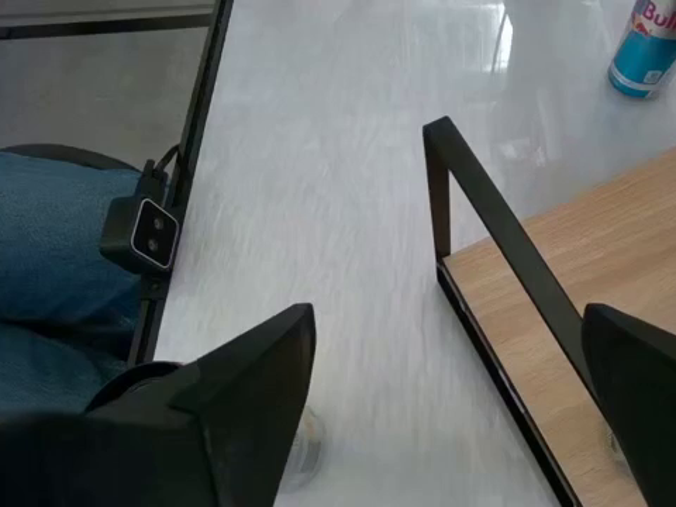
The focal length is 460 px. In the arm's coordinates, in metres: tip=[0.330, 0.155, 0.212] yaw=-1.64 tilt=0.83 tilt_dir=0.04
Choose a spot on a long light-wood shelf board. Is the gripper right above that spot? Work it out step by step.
Long light-wood shelf board: at (659, 247)
Spot straight below the gripper: (465, 426)
Error right in the image ≈ 0.127 m
Error up in the image ≈ 0.099 m
Image right, in the arm's axes = (cos(yaw), sin(yaw)) = (cos(-1.64), sin(-1.64)) = (-0.069, -0.998)
Image up, in the arm's axes = (-sin(yaw), cos(yaw)) = (0.998, -0.069)
Move = error right × image right + error up × image up = 0.127 × (-0.069, -0.998) + 0.099 × (0.998, -0.069) = (0.090, -0.134) m
Target = tip + move = (0.330, 0.155) + (0.090, -0.134) = (0.420, 0.021) m
Length of the move = √(0.090² + (-0.134)²) = 0.161 m
Lined up (within 0.02 m)? 0.161 ≥ 0.02, so no
